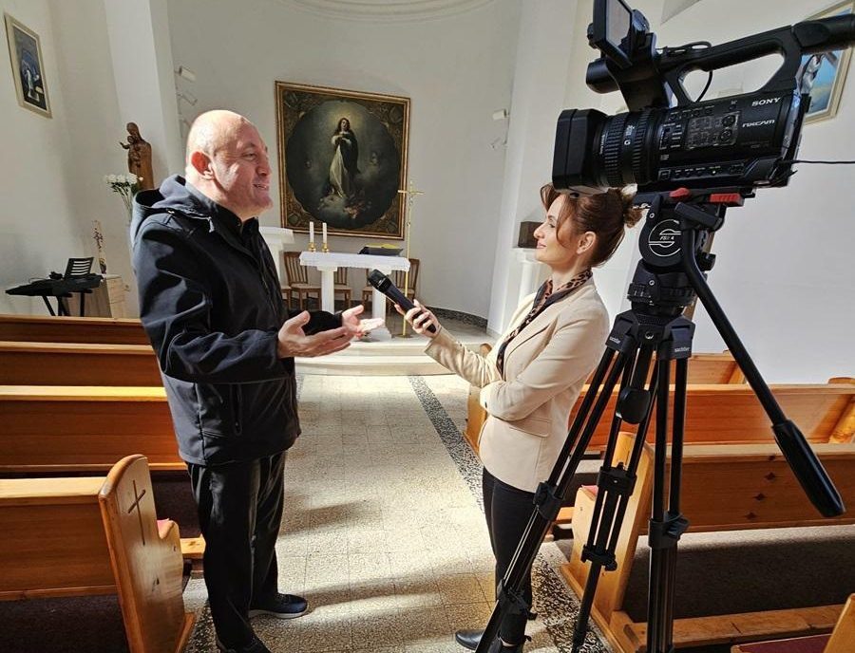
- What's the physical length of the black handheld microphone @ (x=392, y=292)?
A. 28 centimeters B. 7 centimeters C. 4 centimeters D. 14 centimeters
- A
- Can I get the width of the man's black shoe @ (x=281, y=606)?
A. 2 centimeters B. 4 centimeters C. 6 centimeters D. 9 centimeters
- D
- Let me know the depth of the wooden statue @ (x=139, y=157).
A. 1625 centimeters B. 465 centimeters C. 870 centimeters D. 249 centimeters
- B
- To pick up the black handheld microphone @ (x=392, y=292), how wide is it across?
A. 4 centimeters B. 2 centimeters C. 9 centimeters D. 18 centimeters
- A
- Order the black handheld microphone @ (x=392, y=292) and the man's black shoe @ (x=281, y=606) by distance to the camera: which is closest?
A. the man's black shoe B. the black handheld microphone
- B
